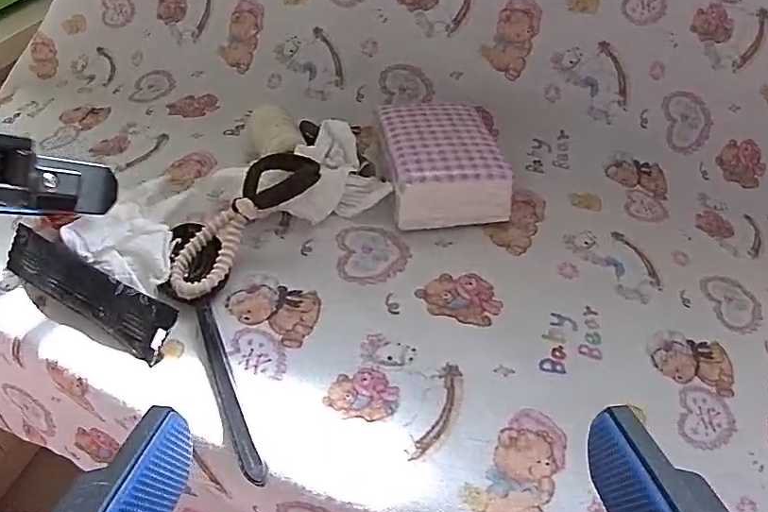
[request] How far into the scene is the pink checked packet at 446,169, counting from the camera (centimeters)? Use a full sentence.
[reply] The range from the camera to the pink checked packet at 446,169 is 24.5 centimeters.
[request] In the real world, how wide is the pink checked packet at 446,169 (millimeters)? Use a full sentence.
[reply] To fit around the pink checked packet at 446,169, the fingers should spread 54 millimeters.
